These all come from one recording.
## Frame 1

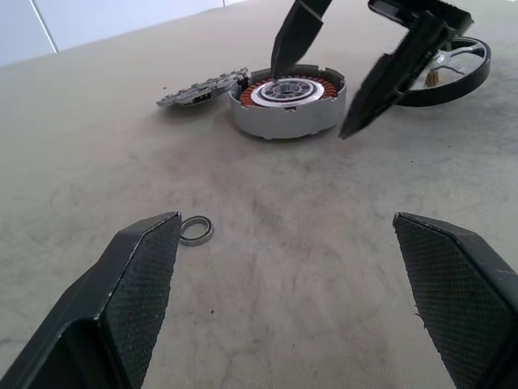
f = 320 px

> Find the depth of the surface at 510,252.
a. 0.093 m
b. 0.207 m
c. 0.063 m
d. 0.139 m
d
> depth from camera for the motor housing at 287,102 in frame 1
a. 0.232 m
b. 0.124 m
a
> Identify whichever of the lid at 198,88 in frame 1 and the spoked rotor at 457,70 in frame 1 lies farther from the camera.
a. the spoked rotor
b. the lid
b
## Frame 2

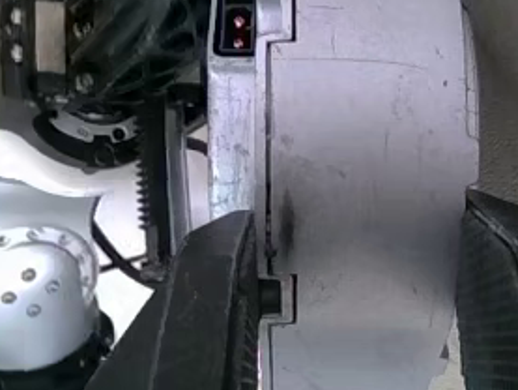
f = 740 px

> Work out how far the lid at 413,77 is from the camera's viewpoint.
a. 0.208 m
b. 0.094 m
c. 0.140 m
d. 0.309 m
b
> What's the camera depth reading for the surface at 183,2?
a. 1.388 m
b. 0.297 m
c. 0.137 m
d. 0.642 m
c
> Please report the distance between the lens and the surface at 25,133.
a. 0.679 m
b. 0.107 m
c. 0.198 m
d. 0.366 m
c
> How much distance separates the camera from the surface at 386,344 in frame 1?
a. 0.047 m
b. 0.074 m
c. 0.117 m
c
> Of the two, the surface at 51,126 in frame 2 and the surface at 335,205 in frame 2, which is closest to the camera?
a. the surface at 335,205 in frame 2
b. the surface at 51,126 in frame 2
a
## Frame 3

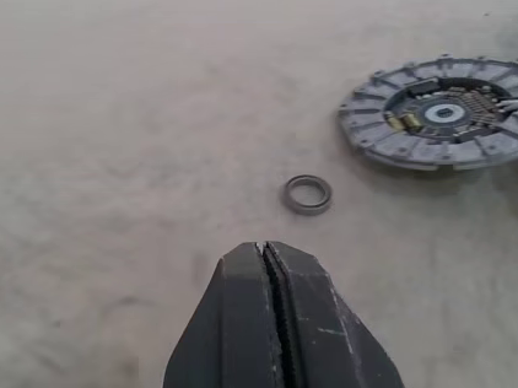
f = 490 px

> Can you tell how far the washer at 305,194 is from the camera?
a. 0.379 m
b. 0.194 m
b
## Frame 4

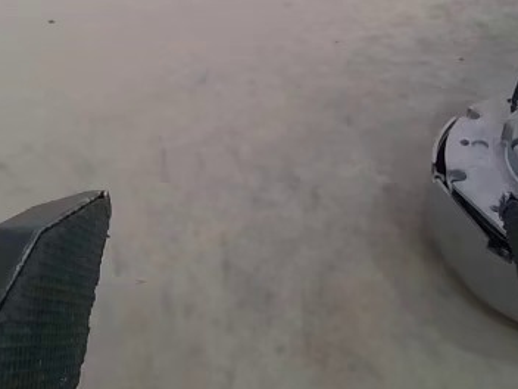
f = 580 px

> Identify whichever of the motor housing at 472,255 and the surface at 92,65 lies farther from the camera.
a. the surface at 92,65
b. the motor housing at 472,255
a
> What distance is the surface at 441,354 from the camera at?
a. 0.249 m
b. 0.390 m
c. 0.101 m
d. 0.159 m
d
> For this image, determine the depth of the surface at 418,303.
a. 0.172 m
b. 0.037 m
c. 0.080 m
a
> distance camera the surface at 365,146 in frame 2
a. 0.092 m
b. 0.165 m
a
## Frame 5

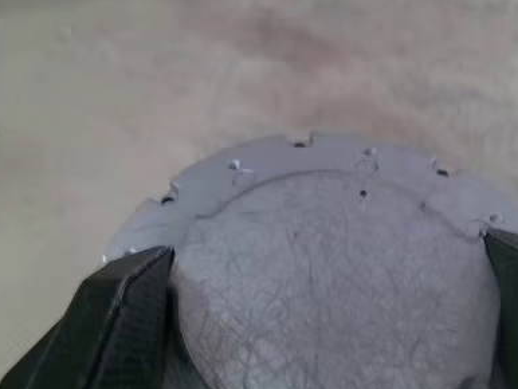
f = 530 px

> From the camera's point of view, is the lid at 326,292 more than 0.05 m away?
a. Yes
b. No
a
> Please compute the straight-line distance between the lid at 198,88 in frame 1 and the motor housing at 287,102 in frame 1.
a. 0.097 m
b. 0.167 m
a
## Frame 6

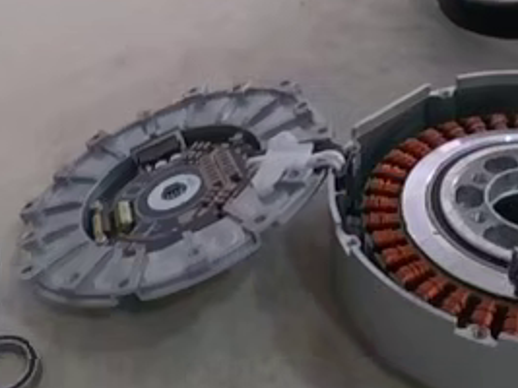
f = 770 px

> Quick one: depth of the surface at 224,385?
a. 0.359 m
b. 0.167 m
b
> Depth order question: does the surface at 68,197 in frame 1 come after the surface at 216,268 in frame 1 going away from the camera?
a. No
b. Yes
b
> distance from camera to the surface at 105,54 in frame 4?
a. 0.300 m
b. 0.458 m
a
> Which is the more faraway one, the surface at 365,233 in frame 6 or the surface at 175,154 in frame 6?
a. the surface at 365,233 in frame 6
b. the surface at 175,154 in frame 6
b
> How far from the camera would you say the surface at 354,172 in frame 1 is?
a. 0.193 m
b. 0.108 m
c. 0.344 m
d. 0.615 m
a
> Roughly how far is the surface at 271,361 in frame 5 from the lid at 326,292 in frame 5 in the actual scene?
0.016 m
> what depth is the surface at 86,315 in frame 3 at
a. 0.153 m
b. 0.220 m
a
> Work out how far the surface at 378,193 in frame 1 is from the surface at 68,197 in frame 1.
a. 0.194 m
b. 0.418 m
a
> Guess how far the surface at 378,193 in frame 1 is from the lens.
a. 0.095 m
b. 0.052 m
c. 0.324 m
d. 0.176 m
d
